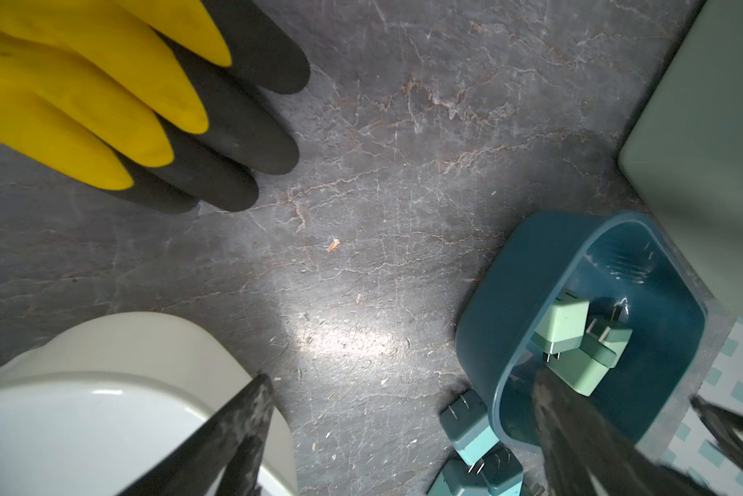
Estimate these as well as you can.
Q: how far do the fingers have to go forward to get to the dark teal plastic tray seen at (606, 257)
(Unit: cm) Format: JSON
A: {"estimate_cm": 15.9}
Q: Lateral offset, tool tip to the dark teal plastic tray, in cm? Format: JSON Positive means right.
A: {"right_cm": 19.1}
